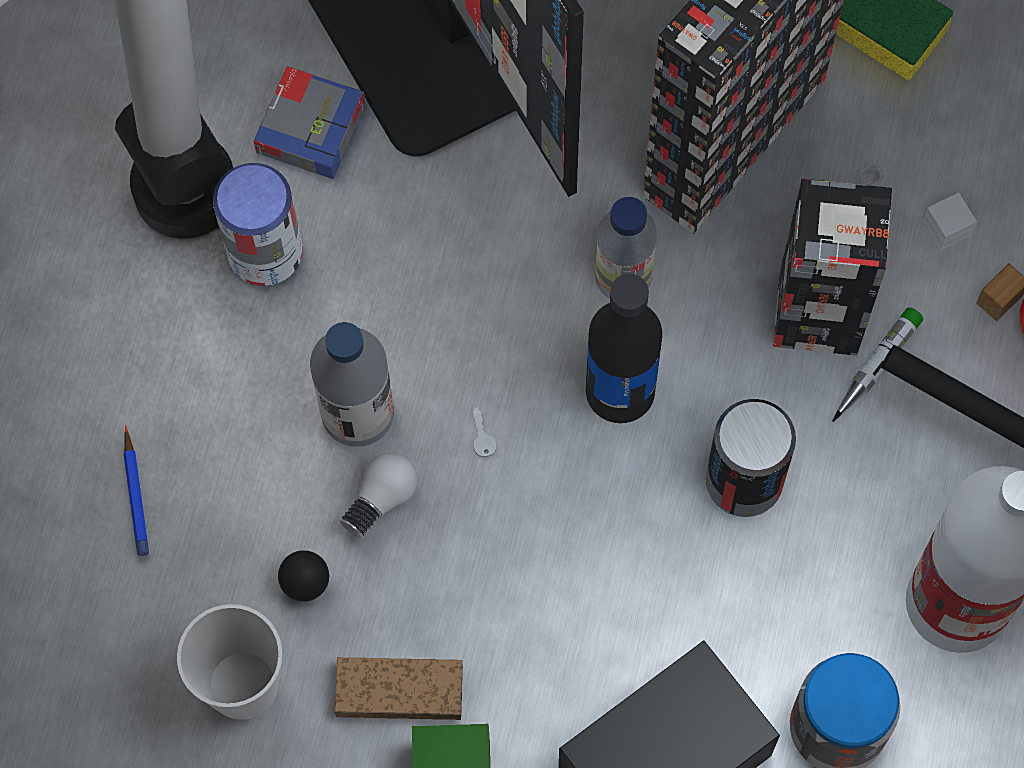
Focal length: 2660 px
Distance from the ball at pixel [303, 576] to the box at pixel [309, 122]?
42 cm.
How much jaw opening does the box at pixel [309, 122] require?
8 cm.
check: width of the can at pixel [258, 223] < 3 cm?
No.
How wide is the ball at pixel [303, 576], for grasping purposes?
4 cm.
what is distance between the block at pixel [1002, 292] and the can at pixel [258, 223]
64 cm.
